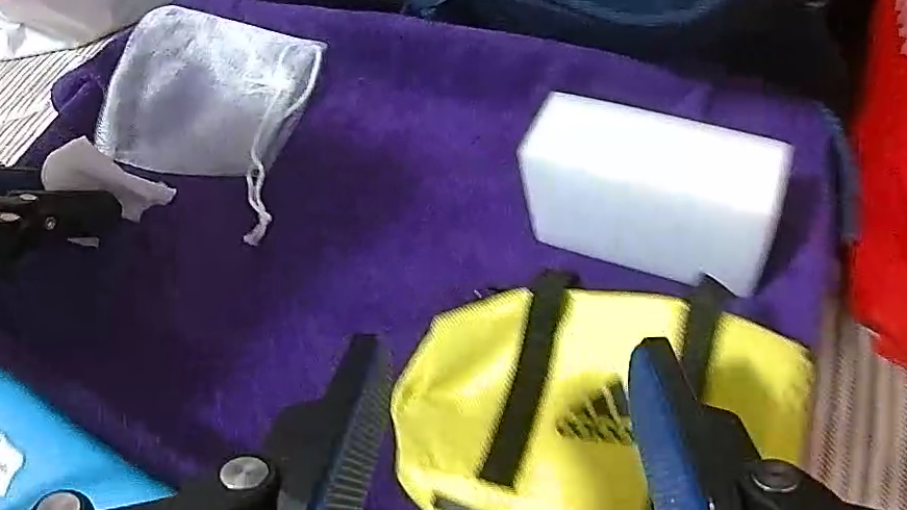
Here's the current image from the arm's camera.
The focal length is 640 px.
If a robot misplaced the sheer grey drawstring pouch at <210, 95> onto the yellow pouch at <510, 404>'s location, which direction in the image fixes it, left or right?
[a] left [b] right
[a] left
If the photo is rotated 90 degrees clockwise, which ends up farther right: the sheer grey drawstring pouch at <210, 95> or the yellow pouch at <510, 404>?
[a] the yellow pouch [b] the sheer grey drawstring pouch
[b] the sheer grey drawstring pouch
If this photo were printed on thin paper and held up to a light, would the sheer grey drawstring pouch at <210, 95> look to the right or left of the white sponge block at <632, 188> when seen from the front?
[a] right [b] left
[b] left
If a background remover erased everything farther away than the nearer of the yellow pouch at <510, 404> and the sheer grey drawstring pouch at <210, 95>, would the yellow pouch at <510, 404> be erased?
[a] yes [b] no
[b] no
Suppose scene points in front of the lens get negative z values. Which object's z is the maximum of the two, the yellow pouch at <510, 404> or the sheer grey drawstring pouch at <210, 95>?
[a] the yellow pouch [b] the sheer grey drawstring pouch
[a] the yellow pouch
